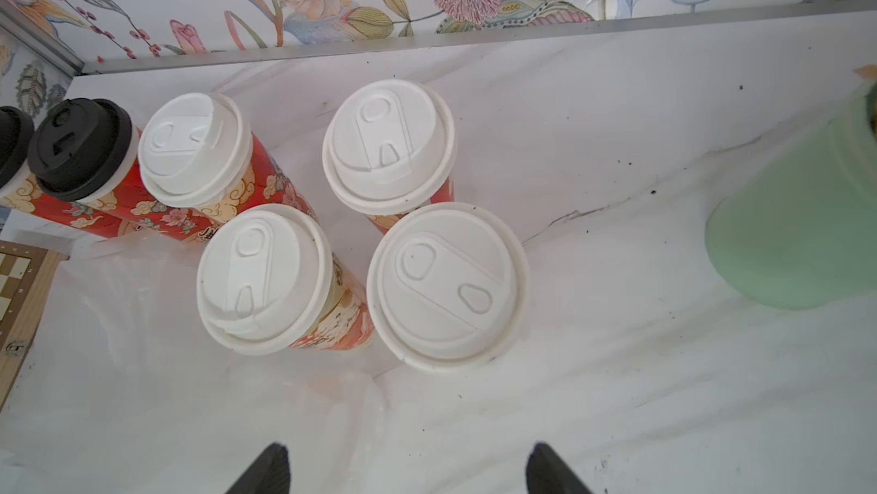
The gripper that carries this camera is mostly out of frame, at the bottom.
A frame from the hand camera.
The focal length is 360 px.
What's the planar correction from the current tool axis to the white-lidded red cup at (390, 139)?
1.1 centimetres left / 5.1 centimetres up

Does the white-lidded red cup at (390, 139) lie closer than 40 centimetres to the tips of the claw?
Yep

